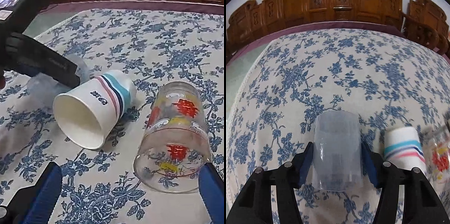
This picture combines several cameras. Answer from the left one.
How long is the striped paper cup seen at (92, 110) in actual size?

approx. 0.102 meters

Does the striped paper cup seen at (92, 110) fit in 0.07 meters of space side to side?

yep

